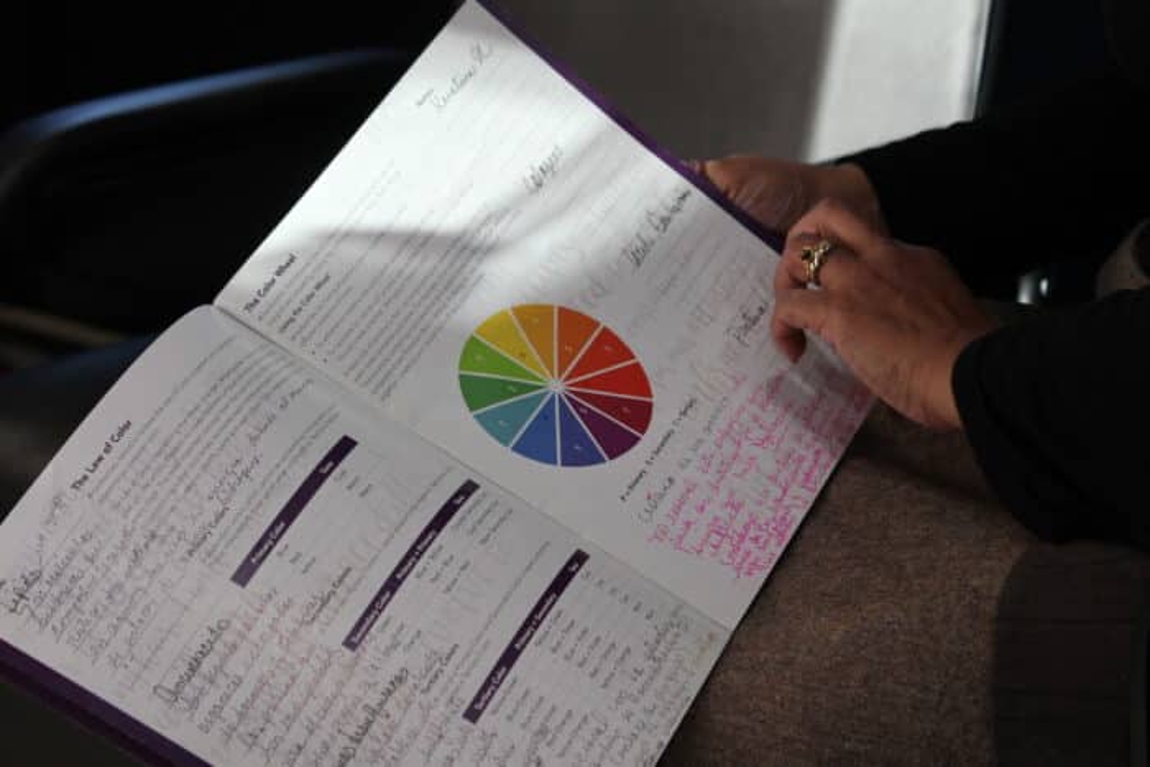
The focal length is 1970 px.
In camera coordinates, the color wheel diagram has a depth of 35.7 inches.
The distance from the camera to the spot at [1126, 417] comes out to 31.5 inches.
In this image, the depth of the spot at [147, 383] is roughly 32.4 inches.
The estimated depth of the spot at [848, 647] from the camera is 33.0 inches.
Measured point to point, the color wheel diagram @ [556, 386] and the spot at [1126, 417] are 10.1 inches apart.
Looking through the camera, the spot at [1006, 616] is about 32.4 inches away.
